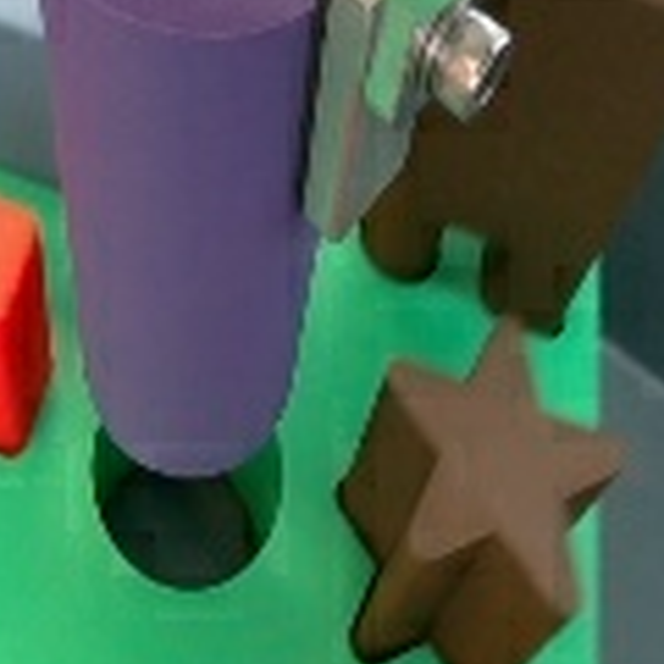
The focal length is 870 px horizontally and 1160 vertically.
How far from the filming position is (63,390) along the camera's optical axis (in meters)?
0.239

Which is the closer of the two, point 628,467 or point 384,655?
point 384,655

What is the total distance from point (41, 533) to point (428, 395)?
10.3 cm

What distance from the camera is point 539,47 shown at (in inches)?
8.37

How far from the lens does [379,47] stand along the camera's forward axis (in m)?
0.120

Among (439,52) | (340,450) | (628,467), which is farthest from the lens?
(628,467)

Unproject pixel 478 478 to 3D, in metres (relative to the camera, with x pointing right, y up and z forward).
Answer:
(0.031, -0.023, 0.198)

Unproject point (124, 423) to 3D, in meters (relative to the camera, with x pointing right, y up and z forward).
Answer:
(-0.045, -0.015, 0.187)

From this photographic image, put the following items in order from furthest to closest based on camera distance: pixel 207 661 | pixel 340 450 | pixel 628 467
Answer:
pixel 628 467, pixel 340 450, pixel 207 661

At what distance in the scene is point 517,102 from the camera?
22.5 centimetres

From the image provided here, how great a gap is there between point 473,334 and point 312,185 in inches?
5.56

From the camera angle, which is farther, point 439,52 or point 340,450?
point 340,450

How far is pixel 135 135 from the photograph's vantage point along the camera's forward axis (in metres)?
0.129

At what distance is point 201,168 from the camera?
0.132 meters

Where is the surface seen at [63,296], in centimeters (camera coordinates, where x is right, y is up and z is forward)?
(-8.0, 0.8, 25.0)

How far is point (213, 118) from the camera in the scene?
126 millimetres

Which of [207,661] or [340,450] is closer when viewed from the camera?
[207,661]

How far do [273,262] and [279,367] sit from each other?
0.113 ft

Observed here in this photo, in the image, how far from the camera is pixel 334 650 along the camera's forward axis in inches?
8.97

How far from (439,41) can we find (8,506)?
0.159m

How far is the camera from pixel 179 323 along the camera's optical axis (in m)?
0.158
